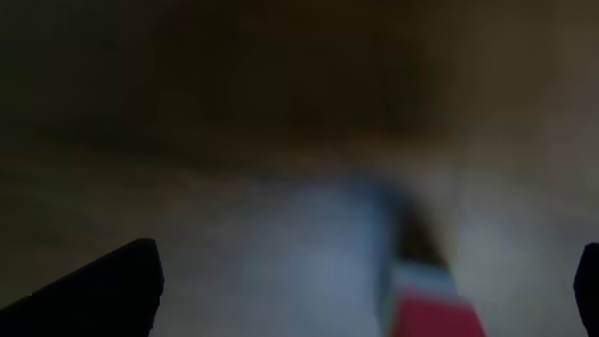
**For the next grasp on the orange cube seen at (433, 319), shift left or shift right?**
Right.

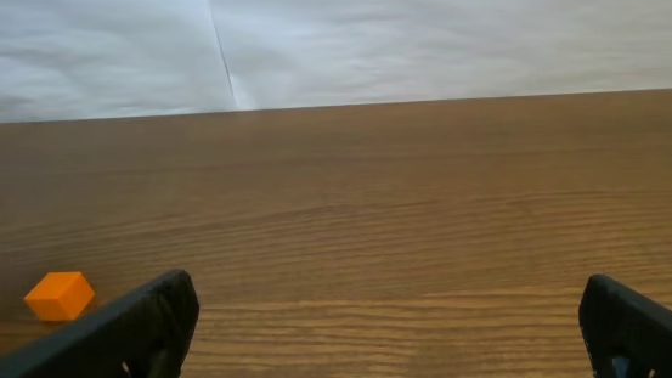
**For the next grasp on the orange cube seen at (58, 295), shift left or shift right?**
Left.

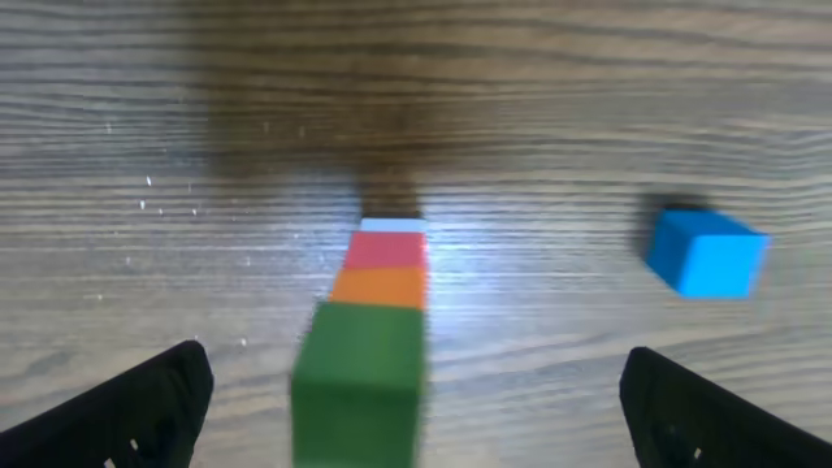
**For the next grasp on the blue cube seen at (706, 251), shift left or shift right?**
Right.

